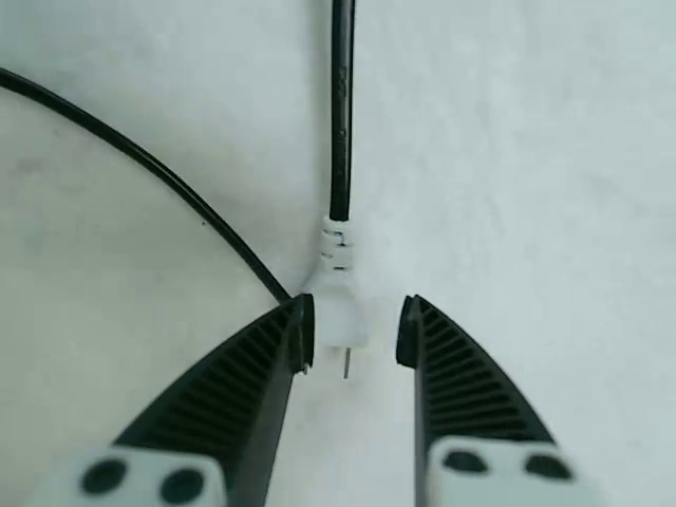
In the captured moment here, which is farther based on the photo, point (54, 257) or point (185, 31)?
point (54, 257)

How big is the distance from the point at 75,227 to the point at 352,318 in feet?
0.286

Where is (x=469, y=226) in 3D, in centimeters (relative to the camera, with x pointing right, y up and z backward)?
(3.5, 0.8, -13.7)

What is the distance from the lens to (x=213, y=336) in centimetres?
15.6

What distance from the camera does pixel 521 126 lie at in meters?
0.126

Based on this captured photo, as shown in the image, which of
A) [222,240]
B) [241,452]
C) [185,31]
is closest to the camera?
[241,452]

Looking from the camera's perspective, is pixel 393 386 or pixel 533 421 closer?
pixel 533 421

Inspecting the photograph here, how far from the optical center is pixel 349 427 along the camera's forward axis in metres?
0.170

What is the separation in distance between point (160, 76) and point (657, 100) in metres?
0.128

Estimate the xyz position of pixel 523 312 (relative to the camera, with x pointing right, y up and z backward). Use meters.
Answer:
(0.054, -0.018, -0.148)

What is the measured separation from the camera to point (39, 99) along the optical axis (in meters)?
0.125

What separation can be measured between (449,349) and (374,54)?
74 mm

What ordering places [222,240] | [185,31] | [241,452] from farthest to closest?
[222,240] > [185,31] > [241,452]

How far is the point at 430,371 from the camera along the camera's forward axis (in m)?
0.102

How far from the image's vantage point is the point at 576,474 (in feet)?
0.243

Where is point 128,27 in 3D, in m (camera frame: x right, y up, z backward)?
(-0.055, 0.056, -0.119)

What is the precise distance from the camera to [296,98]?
0.409ft

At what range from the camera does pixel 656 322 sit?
5.82 inches

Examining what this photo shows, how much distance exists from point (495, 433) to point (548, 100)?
0.085 metres

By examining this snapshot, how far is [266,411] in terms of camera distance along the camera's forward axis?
9.9cm

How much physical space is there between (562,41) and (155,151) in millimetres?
109

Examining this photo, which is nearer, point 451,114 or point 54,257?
point 451,114
